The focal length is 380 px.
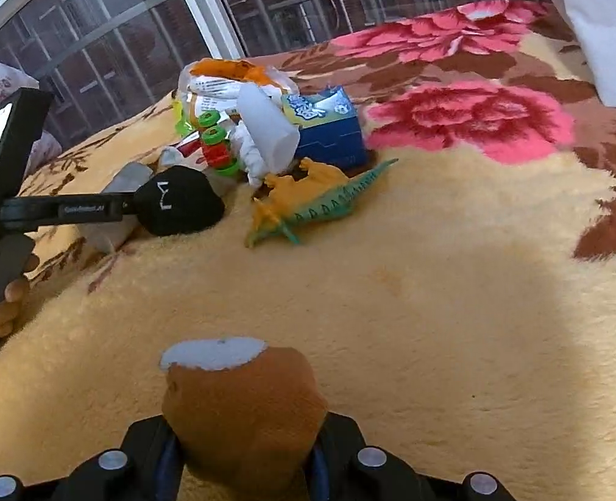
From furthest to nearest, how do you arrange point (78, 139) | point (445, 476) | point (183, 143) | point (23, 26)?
1. point (78, 139)
2. point (23, 26)
3. point (183, 143)
4. point (445, 476)

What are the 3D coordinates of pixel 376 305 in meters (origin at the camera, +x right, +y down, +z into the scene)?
(0.029, 0.023, 0.157)

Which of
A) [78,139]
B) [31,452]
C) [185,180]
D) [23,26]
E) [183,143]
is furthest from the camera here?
[78,139]

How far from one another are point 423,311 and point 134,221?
253 millimetres

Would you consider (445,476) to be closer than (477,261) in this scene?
Yes

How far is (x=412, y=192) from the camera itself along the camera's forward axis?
0.248 metres

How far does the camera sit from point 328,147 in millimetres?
275

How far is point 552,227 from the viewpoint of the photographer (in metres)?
0.168

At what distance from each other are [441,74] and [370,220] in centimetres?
28.8

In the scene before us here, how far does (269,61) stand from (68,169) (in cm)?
40.3

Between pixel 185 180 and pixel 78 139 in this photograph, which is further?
pixel 78 139

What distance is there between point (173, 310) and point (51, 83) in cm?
96.1

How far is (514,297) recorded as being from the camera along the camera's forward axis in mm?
139

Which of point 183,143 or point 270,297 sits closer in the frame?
point 270,297

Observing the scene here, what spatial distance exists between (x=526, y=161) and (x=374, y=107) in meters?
0.171

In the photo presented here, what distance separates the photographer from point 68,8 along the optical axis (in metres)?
0.626

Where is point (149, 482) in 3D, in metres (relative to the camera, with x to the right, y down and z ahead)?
(-0.033, 0.050, 0.065)

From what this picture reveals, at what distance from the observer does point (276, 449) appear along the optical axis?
8.4 centimetres

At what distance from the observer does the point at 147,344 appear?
169mm

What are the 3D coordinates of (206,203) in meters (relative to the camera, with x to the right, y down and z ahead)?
(-0.074, -0.036, 0.269)

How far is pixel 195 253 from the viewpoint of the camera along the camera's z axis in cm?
25.1

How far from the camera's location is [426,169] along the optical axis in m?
0.265

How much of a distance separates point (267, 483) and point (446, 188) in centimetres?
21.5
